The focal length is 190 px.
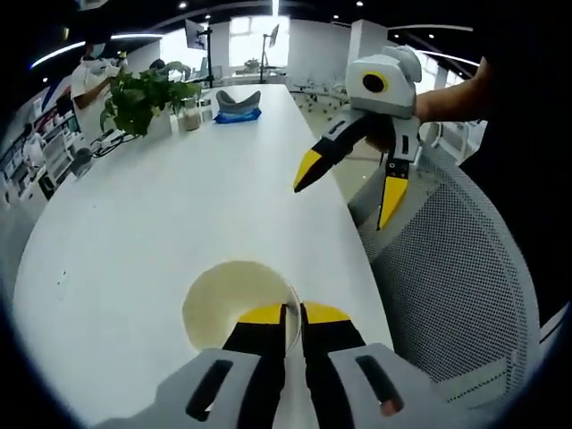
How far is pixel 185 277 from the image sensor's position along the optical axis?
219 mm

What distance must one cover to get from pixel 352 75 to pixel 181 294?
1.071 feet

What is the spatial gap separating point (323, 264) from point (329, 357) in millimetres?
204

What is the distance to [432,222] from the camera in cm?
21.3

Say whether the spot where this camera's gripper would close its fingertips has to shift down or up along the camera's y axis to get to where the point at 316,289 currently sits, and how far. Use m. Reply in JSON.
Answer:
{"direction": "down", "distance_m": 0.046}

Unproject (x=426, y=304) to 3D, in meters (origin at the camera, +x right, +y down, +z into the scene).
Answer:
(0.186, 0.124, 0.185)

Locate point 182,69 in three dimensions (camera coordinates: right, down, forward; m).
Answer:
(-0.363, -0.488, 0.423)

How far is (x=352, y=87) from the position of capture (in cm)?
16.4

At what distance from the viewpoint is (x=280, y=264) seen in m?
0.25

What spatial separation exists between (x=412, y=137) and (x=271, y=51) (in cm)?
535.1

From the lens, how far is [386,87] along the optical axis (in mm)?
138

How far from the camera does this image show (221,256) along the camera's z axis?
0.25m

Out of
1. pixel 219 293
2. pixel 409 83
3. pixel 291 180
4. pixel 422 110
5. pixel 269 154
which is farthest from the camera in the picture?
pixel 269 154

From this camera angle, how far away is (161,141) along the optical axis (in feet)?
1.72

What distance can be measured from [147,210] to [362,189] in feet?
1.37

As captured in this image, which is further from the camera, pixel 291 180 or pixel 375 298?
pixel 291 180

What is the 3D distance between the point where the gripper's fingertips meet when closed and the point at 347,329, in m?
0.06

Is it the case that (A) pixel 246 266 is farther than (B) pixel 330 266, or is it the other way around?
(B) pixel 330 266

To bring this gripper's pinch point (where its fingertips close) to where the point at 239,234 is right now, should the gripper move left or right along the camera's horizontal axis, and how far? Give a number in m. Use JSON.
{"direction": "left", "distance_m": 0.073}

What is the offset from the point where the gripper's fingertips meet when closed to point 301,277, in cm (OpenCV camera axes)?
(1.8, 3.3, 11.2)

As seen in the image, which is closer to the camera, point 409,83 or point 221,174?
point 409,83

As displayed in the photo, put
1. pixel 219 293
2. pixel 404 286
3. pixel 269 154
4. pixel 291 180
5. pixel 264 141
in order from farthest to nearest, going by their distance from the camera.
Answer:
1. pixel 264 141
2. pixel 269 154
3. pixel 291 180
4. pixel 404 286
5. pixel 219 293

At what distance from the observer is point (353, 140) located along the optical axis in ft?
0.67

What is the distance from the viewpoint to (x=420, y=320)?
18.2 cm

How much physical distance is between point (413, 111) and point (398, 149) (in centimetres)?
5.7

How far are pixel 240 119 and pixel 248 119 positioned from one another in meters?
0.03

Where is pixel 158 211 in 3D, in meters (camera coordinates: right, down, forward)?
(-0.250, -0.004, 0.298)
